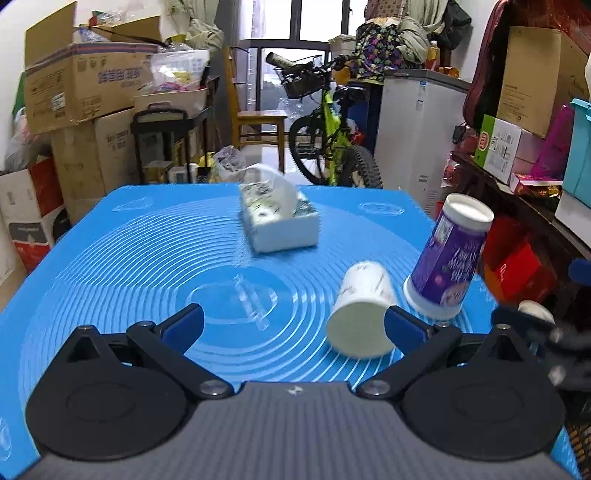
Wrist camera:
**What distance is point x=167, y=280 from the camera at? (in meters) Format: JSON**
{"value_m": 0.30}

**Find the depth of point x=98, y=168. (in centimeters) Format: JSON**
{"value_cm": 62}

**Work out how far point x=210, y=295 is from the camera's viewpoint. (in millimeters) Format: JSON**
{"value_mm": 284}

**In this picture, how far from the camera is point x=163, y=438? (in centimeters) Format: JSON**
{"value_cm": 4}

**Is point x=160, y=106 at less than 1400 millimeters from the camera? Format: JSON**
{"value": true}

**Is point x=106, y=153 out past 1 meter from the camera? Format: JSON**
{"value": false}

